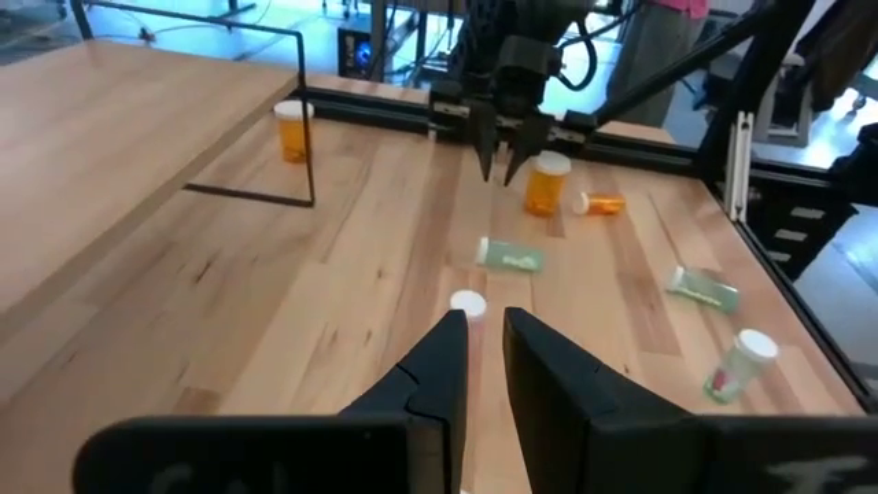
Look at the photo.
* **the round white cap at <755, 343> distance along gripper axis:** 183 millimeters
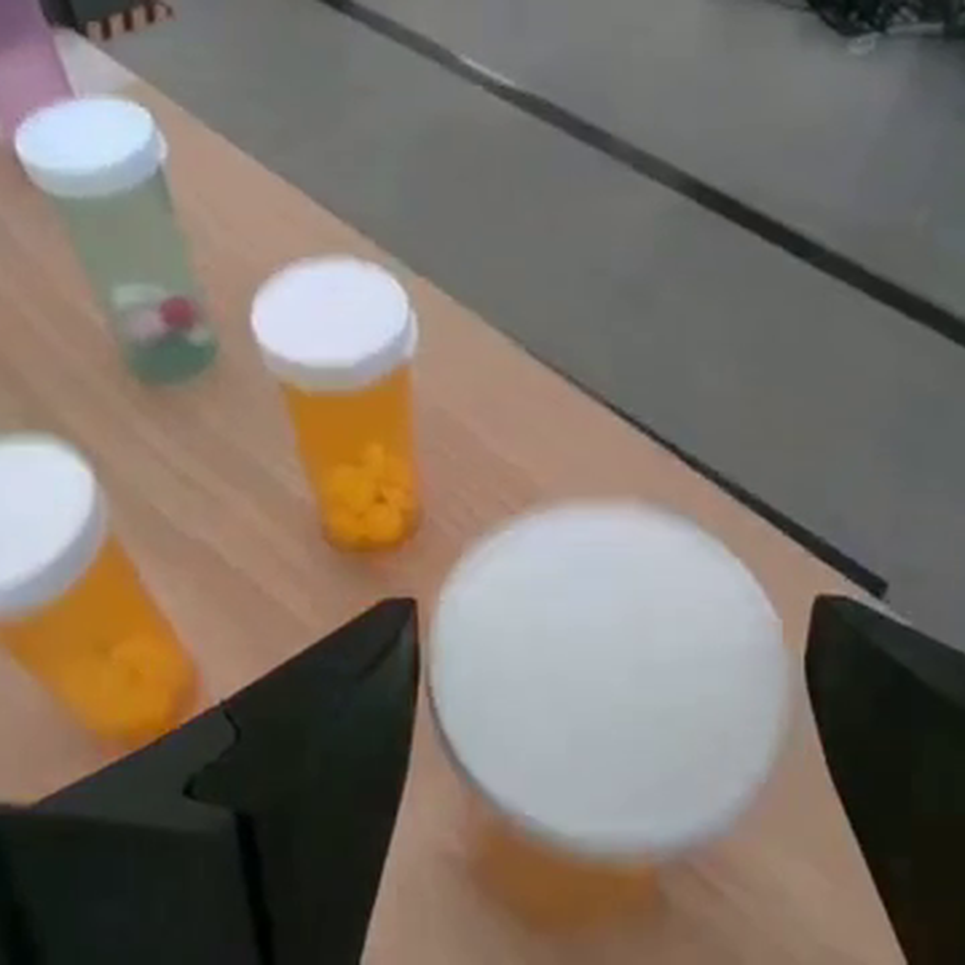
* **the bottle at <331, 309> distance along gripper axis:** 51 millimeters
